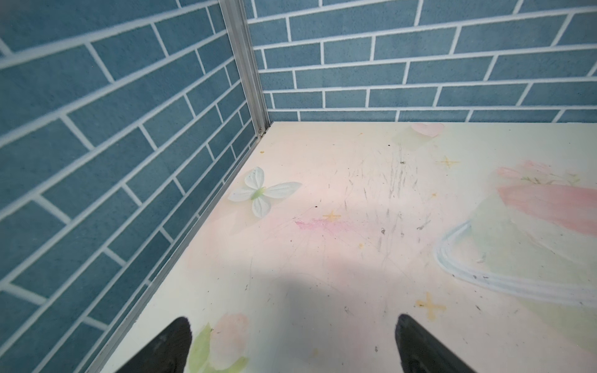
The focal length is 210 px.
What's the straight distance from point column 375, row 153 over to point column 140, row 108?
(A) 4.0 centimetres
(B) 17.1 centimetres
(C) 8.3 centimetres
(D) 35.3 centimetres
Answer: D
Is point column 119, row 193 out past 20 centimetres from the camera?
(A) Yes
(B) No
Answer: A
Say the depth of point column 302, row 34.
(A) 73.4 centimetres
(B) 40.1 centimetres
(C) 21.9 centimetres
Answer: B
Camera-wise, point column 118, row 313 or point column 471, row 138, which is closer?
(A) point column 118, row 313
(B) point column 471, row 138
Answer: A
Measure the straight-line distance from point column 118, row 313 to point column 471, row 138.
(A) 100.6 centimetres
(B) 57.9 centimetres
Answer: B
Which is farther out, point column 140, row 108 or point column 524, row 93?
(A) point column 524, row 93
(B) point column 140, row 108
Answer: A
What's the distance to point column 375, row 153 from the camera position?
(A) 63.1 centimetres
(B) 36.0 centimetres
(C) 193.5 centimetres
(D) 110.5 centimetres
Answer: B
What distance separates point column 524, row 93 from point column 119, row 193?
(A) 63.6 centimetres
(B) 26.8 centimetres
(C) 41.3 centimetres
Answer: A
